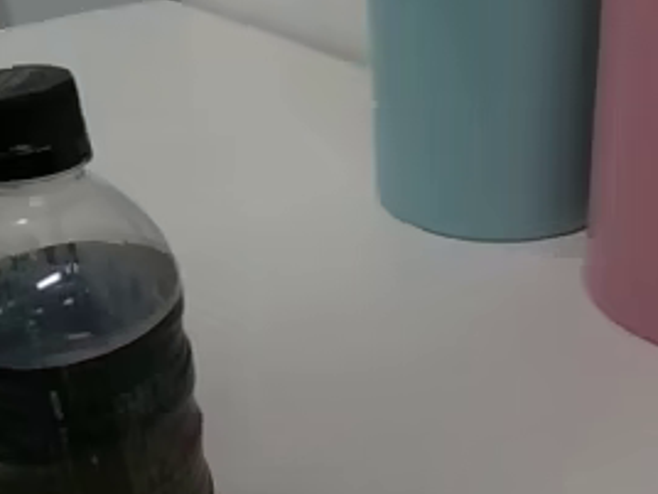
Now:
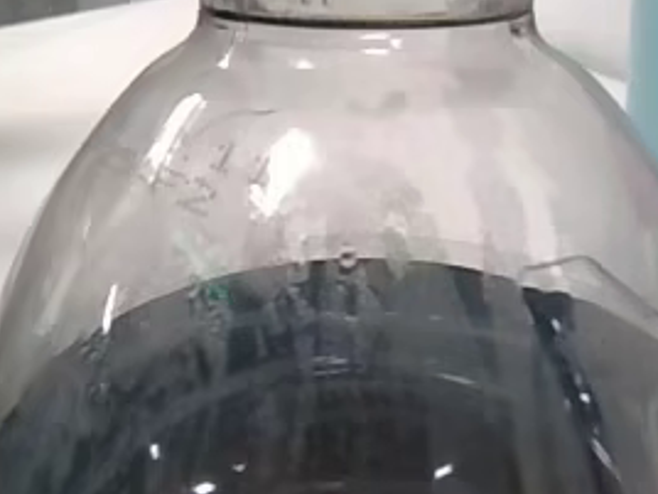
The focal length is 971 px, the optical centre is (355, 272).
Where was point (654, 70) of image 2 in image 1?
[383, 74]
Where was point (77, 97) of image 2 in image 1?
out of view
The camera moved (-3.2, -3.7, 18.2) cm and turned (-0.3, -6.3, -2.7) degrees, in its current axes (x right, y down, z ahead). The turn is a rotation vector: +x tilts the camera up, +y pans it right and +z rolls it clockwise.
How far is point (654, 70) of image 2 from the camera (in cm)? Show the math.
Same point in image 1: (383, 74)
Lens distortion: small
With the camera's turn undone = (383, 74) rotated by (0.3, 6.3, 2.7) degrees = (500, 71)
Shift in x = 500 - 654 = -154 px
Pixels from centre = 500 - 355 = 145 px
Depth = (focal length * move right - pixels from centre * move ahead) / shift = (971 * (-3.2) - 145 * 18.2) / (-154) = (-3107.2 - 2639) / (-154) = -5746.2 / (-154) = 37.3 cm
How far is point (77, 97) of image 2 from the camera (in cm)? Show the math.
Same point in image 1: out of view, so can't triangulate
Estimated depth ~ 63.6 cm
